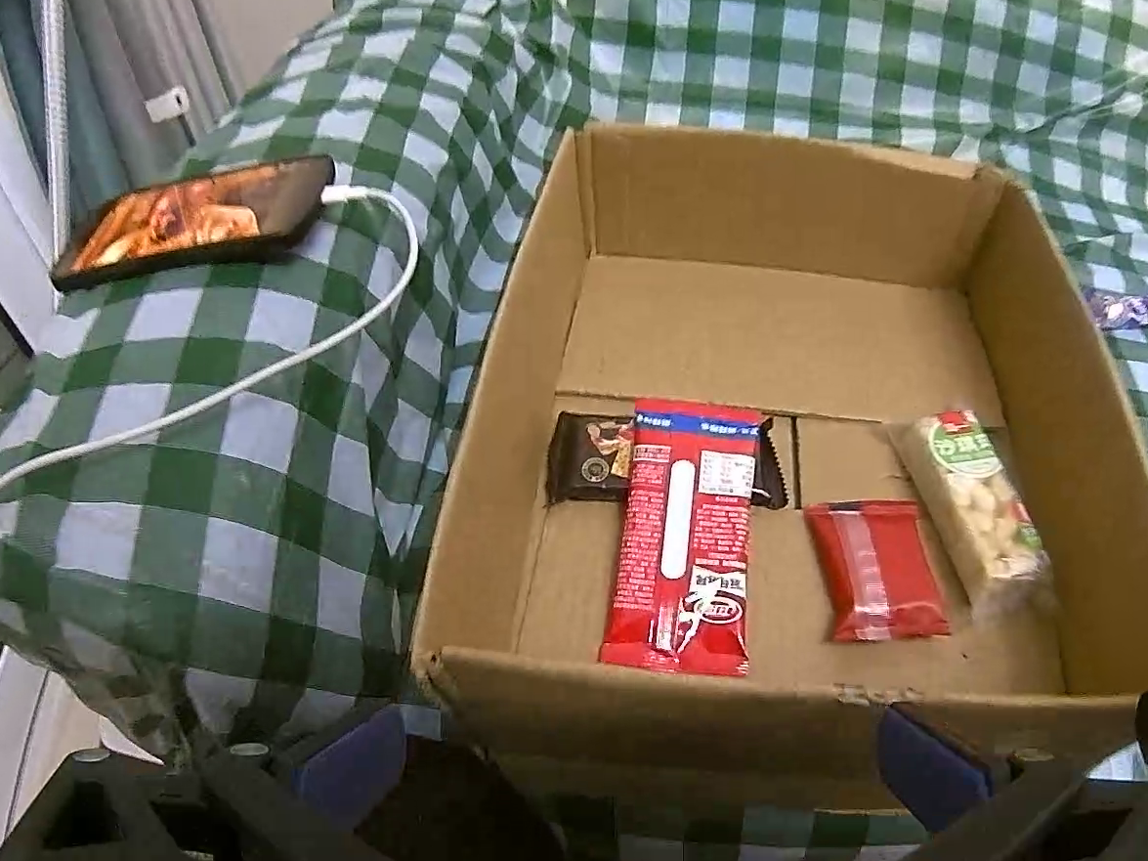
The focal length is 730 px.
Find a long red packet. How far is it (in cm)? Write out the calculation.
Pixel: (682, 543)
Endpoints: (624, 530), (747, 546)
Size in pixels = sqrt((747 - 624)^2 + (546 - 530)^2) = 124 px
Real size ≈ 5.7 cm
Depth = focal length * real size / size in pixels = 730 * 5.7 / 124 = 33.6 cm
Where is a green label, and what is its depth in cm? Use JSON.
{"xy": [963, 449], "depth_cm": 34.8}
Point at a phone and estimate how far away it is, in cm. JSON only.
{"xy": [193, 221], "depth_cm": 28.8}
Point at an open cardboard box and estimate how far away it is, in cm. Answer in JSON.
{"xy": [511, 348], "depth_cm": 31.1}
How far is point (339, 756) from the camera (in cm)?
10.8
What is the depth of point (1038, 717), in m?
0.207
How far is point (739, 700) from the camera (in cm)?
21.0
